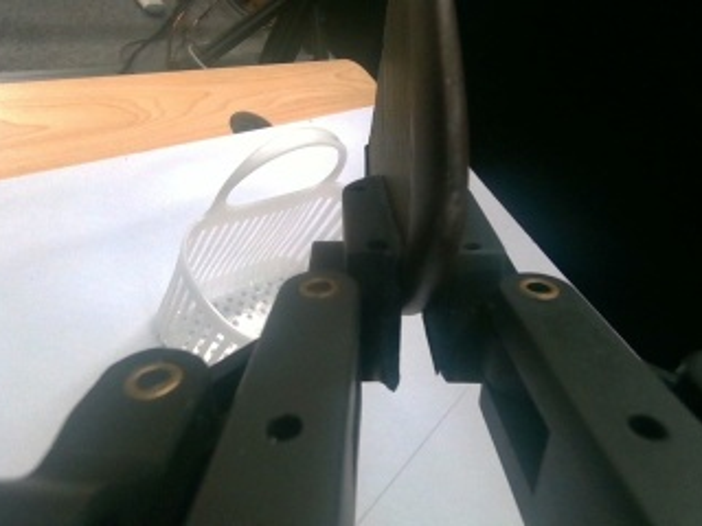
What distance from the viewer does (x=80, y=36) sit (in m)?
1.28

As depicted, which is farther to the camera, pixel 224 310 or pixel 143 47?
pixel 143 47

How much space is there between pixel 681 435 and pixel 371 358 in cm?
5.0

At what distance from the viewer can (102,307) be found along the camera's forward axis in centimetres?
28.7

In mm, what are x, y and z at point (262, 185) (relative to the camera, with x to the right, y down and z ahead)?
(-75, -66, 406)

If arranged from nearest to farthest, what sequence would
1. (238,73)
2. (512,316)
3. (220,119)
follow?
(512,316) < (220,119) < (238,73)

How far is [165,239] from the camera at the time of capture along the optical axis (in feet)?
1.09

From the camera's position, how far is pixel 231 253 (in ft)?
0.99

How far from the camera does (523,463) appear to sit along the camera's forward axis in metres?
0.07

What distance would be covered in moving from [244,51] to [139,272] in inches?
57.57

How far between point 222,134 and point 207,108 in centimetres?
3.3

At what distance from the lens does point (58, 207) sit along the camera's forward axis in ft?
1.01

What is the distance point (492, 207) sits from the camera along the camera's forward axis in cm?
58.9

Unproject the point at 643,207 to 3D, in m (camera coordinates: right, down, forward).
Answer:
(0.639, -0.122, 1.005)

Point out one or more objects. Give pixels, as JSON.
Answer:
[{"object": "dark spatula", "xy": [417, 141]}]

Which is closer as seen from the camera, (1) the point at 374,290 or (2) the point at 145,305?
(1) the point at 374,290

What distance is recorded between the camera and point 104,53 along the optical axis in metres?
1.29

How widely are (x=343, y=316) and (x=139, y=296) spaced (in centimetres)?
26.4
